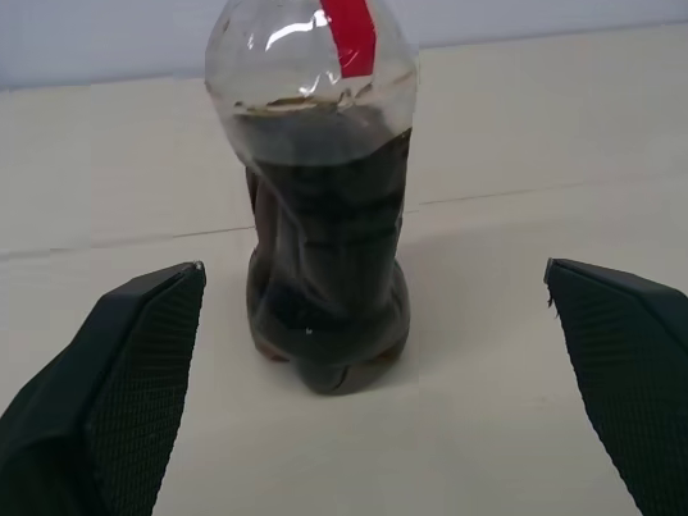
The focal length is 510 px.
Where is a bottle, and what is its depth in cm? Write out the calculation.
Location: (313, 67)
Edges: (238, 157), (408, 157)
Apparent size = 408 - 238 = 170 px
True size ≈ 4.7 cm
Distance = focal length * true size / apparent size = 510 * 4.7 / 170 = 14.1 cm
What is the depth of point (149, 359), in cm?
7.3
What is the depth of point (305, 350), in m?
0.164
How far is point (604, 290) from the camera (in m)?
0.082
